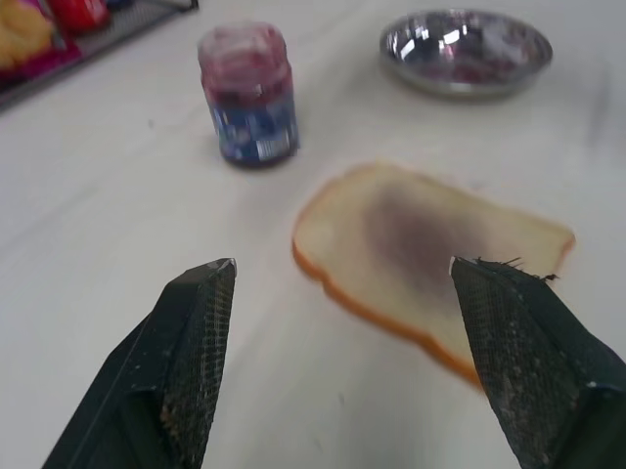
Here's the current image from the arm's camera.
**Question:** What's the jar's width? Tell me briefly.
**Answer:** Around 5.3 centimetres across.

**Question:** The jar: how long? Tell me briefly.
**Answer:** Around 9.0 centimetres long.

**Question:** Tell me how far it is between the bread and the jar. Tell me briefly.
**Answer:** About 13.4 centimetres, straight-line.

